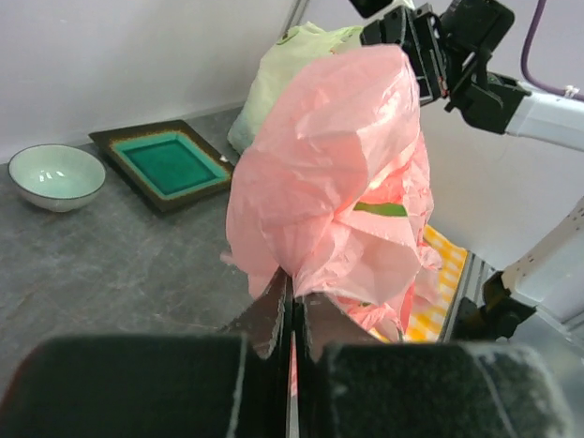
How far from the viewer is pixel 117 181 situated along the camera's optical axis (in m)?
0.615

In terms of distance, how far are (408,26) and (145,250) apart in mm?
449

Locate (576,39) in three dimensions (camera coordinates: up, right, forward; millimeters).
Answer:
(330, 525, 663)

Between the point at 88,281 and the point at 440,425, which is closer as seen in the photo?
the point at 440,425

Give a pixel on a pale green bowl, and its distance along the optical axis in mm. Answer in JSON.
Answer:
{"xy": [51, 176], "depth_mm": 519}

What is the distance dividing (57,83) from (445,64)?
1.804 feet

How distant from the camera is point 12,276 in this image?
442 mm

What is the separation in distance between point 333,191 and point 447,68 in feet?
1.200

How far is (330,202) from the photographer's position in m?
0.124

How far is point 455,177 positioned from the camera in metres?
0.913

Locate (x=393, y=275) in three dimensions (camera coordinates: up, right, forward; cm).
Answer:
(-2.1, 3.9, 13.9)

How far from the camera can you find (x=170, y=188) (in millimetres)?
636

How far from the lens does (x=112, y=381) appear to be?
0.105 ft

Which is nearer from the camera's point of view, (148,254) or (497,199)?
(148,254)

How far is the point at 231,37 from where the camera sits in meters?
0.813

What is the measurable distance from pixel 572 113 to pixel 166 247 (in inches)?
22.40

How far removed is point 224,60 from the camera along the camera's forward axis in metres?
0.847

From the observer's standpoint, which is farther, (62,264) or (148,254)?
(148,254)
